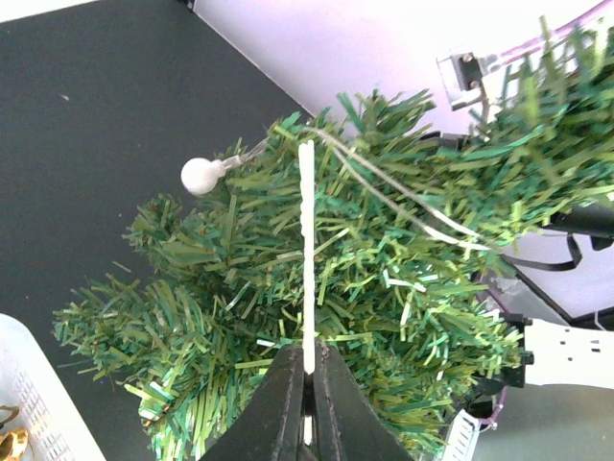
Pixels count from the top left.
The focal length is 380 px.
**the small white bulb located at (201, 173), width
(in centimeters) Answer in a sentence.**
Width-wise, the small white bulb located at (201, 173) comes in at 1.7 centimeters.

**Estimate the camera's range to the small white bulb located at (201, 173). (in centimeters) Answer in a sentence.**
The small white bulb located at (201, 173) lies at roughly 15.9 centimeters from the camera.

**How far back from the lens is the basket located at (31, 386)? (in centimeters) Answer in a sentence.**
Relative to the camera, the basket located at (31, 386) sits at a depth of 27.6 centimeters.

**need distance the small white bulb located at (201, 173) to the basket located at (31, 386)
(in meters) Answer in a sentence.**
The distance of the small white bulb located at (201, 173) from the basket located at (31, 386) is about 0.242 meters.

